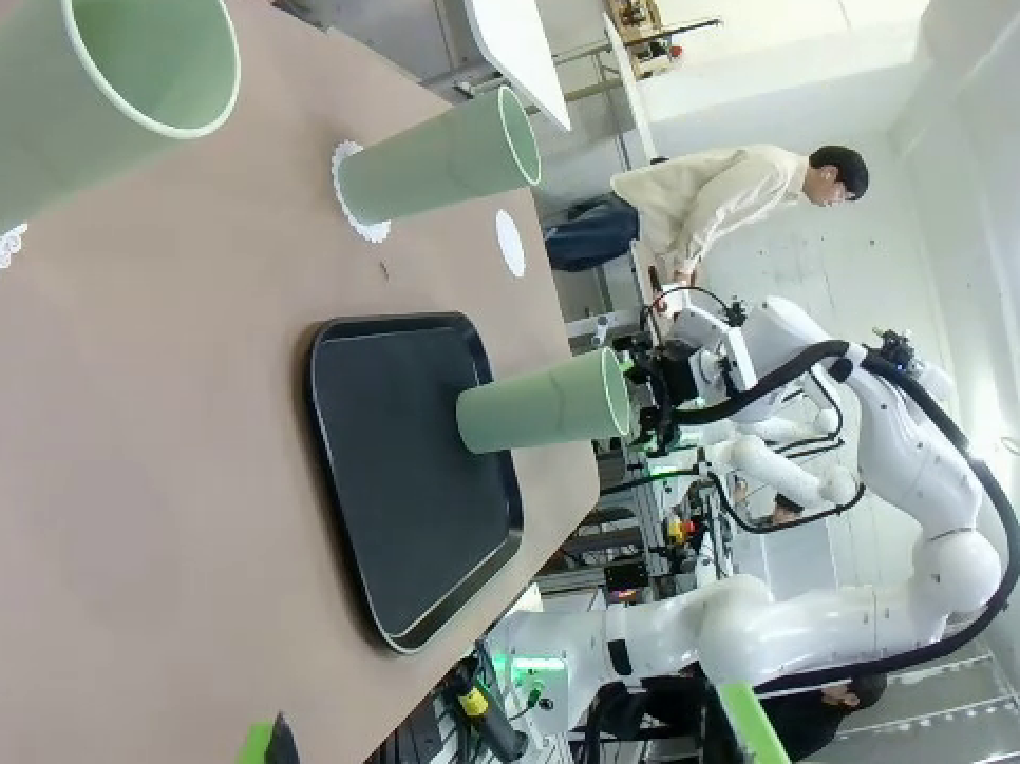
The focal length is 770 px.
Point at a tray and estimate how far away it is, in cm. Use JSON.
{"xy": [425, 509], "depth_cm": 65.8}
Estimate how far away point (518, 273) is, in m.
1.054
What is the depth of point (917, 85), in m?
3.618
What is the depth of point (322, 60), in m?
0.616
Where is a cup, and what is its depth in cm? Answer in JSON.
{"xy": [64, 89], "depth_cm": 18.1}
